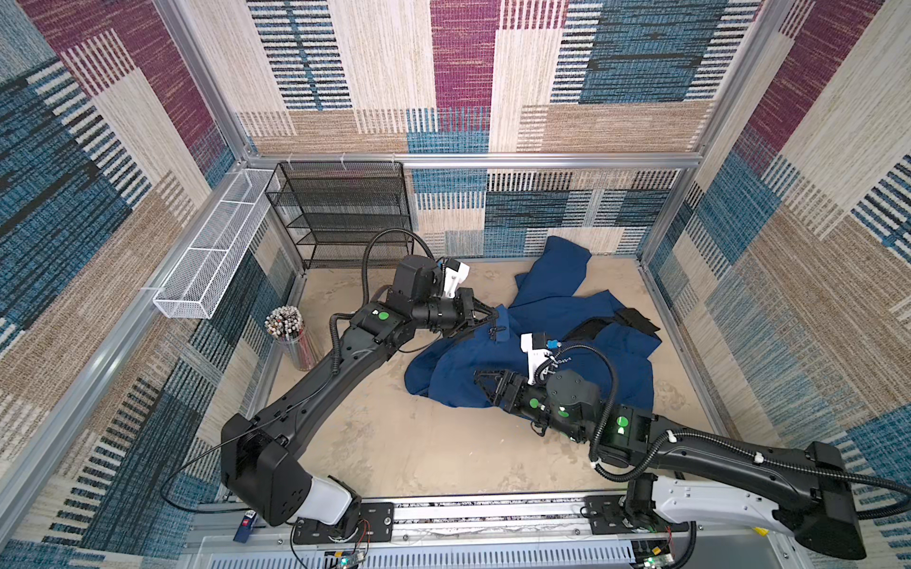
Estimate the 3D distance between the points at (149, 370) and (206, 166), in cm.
46.0
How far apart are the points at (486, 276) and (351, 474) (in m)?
0.679
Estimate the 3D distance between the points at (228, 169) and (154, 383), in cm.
53.4
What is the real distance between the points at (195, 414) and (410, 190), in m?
0.759
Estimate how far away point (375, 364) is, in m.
0.531
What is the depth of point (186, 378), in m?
0.753
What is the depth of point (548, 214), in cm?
113.6
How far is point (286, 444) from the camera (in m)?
0.417
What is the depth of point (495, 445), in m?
0.844
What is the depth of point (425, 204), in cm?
110.1
